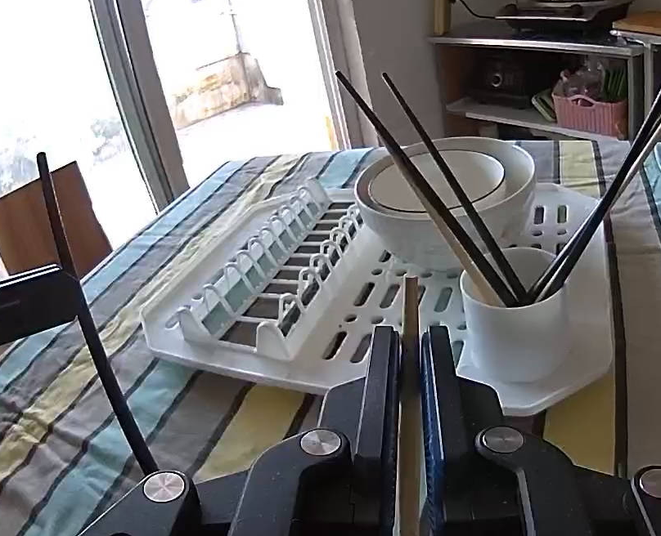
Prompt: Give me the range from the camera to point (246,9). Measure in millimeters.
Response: 2234 millimeters.

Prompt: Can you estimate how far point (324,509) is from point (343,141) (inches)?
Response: 65.3 inches.

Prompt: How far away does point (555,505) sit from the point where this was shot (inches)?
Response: 2.5 inches.

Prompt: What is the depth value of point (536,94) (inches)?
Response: 57.1 inches.

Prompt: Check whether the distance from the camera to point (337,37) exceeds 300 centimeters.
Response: Nope.

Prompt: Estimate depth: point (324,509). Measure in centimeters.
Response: 7.3 centimeters.

